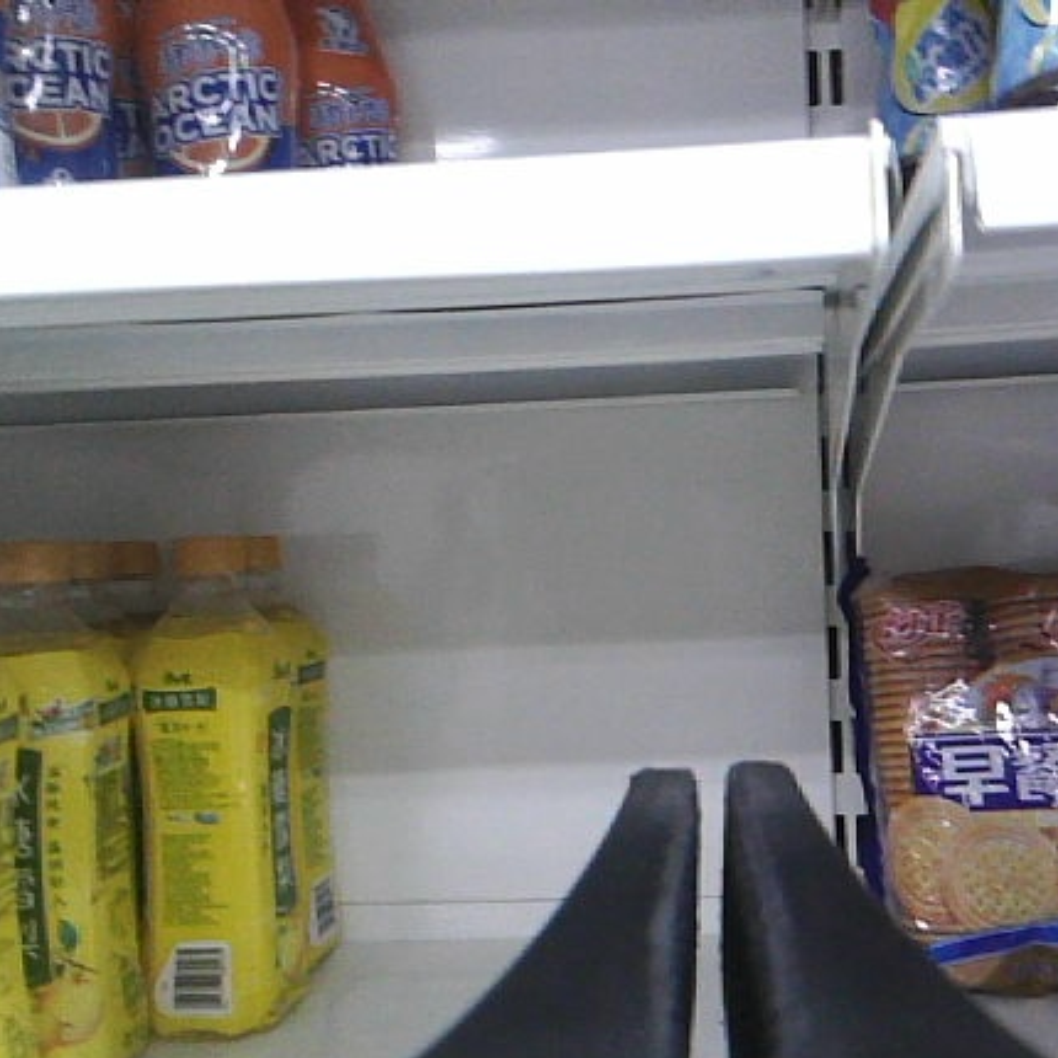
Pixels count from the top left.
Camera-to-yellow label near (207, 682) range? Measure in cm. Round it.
52 cm from the camera.
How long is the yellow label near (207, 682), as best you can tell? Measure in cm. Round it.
18 cm end to end.
